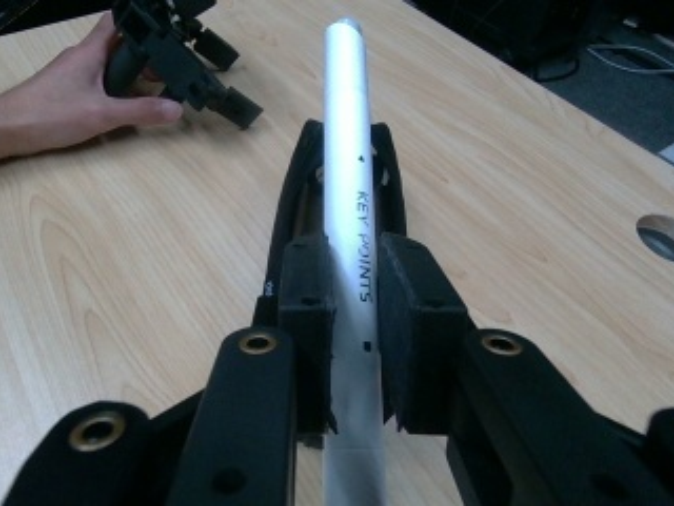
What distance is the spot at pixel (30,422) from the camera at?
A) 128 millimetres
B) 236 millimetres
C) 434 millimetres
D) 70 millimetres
B)
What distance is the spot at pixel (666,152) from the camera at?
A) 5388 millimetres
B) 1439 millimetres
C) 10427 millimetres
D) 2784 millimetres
B)
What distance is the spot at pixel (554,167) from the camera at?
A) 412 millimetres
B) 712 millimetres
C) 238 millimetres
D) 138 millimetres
A)
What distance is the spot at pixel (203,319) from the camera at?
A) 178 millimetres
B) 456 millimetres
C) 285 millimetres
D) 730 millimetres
C)
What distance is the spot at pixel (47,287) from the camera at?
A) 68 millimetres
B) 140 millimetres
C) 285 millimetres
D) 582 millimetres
C)
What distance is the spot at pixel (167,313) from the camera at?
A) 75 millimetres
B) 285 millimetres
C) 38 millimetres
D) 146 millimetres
B)
